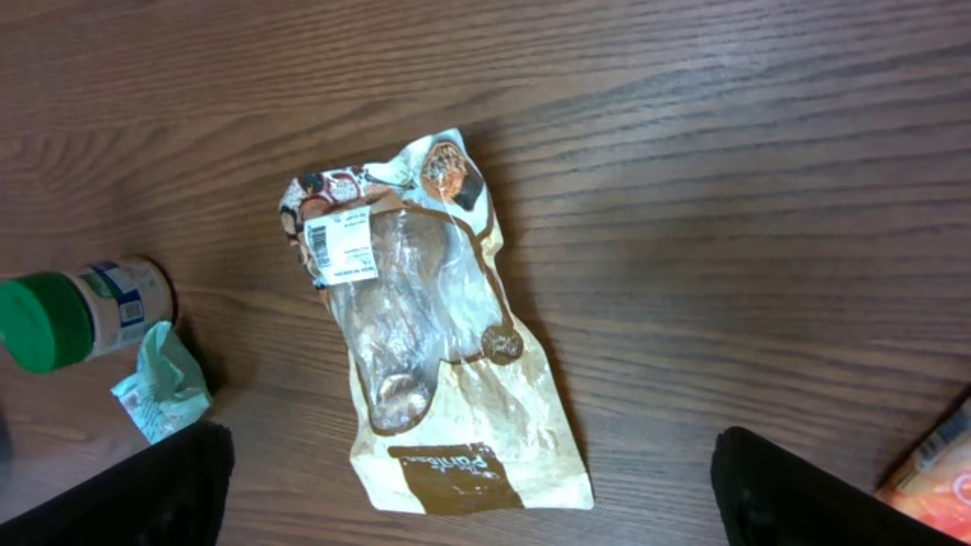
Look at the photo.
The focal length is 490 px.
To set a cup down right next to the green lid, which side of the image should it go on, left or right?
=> left
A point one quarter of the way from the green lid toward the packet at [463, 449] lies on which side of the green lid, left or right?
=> right
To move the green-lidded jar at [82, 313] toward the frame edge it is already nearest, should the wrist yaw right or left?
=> right
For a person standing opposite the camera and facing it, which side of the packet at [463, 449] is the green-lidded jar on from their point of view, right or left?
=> right
